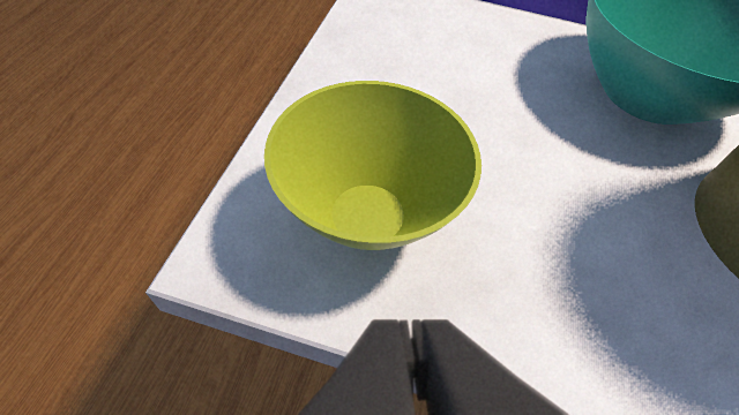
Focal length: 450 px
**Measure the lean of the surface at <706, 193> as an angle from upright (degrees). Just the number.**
1

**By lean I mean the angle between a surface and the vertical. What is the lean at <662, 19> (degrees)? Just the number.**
34

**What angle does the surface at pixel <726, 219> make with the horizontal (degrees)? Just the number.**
89

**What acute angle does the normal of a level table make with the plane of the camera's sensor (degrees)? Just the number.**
54

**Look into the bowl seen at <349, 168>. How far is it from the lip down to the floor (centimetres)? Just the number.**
6.0

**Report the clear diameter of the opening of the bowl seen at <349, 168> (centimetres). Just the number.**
11.0

